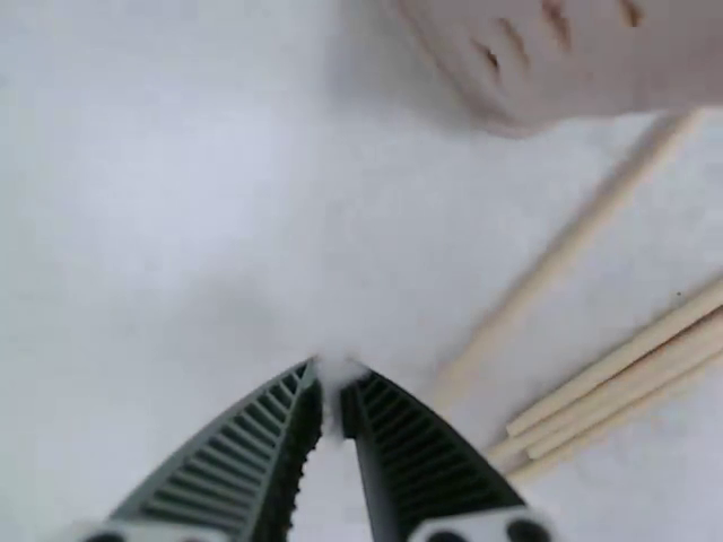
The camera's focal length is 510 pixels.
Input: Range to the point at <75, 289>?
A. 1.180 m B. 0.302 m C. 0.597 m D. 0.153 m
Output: D
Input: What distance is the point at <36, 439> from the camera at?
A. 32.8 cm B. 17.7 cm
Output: B
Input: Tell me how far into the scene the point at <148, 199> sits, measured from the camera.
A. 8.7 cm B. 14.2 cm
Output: B
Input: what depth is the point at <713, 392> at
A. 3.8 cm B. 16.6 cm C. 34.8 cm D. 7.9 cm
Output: B
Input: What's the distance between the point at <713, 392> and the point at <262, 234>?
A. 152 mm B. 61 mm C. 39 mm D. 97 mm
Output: A
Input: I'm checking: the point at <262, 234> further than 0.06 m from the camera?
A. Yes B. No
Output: A
